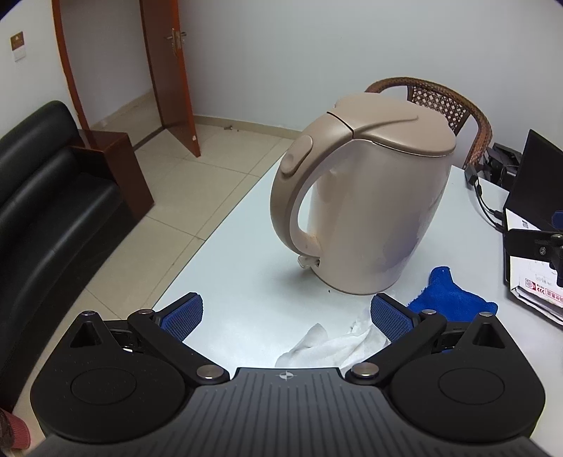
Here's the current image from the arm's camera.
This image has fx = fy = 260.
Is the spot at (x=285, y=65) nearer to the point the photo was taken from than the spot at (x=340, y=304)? No.
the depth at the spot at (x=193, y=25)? I'd say 5.6 feet.
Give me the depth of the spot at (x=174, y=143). About 7.5 feet.
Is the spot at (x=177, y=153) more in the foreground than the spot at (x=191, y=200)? No.
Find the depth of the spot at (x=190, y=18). It's 5.4 feet away.
